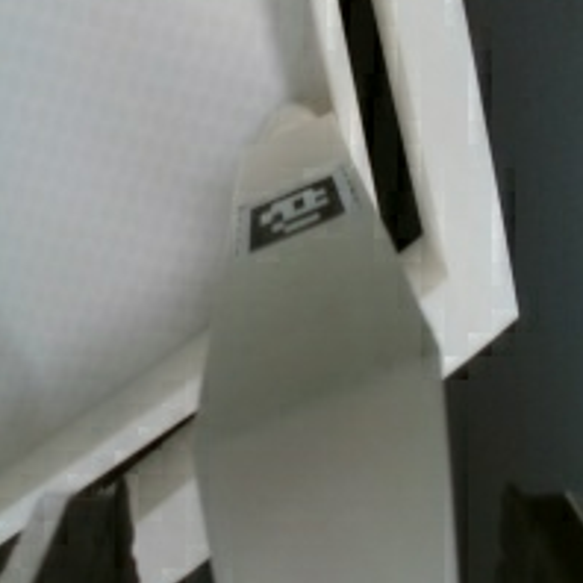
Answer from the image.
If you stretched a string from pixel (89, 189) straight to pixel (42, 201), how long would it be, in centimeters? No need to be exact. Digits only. 2
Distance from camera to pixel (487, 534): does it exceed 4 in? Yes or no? yes
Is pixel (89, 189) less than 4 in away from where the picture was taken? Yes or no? no
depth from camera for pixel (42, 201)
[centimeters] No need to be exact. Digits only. 18
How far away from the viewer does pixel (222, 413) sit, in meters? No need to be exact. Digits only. 0.06
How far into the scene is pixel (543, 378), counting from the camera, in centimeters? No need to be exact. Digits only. 21
